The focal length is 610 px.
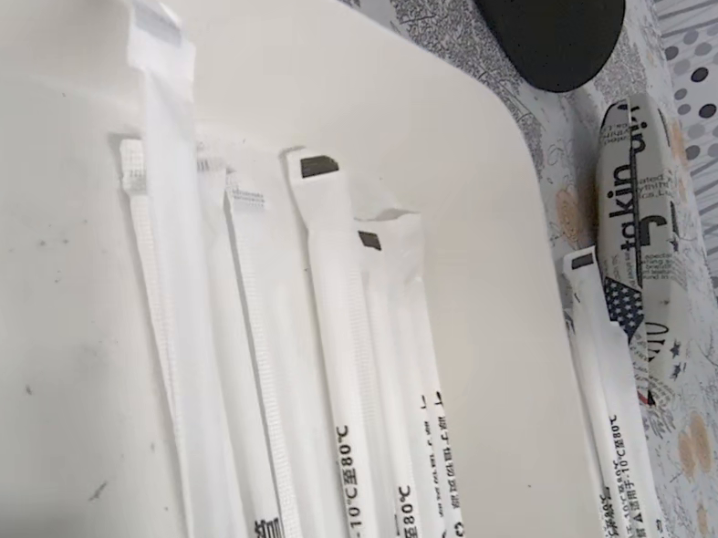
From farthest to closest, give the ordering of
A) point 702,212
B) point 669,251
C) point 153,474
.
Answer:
point 702,212, point 669,251, point 153,474

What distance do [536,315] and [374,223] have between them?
0.052 m

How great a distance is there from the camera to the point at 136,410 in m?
0.111

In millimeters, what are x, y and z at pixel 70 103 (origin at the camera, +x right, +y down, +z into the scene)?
(-57, -31, 118)

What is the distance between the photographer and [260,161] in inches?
6.31

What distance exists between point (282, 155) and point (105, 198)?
0.059 m

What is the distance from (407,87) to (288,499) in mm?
101

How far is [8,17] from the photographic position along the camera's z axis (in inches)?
3.97

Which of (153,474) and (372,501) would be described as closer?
(153,474)

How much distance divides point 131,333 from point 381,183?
0.103 meters

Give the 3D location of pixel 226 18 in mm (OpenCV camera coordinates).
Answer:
(-27, -45, 124)

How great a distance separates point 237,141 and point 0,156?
6.2 centimetres

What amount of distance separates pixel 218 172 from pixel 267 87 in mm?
21

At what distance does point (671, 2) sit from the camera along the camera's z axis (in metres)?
0.711

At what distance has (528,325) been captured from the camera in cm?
19.2

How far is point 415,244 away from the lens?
8.14 inches

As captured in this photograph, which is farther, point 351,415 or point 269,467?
point 351,415

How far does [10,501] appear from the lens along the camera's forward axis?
8.9 centimetres

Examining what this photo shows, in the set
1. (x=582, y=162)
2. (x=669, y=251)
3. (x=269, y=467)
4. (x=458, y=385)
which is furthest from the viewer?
(x=582, y=162)

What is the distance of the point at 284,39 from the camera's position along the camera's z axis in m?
0.137

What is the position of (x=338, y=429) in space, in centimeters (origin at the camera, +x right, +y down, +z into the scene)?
(-0.6, 3.8, 15.5)

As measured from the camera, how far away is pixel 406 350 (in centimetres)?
19.0

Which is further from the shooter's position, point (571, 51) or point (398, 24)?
point (571, 51)
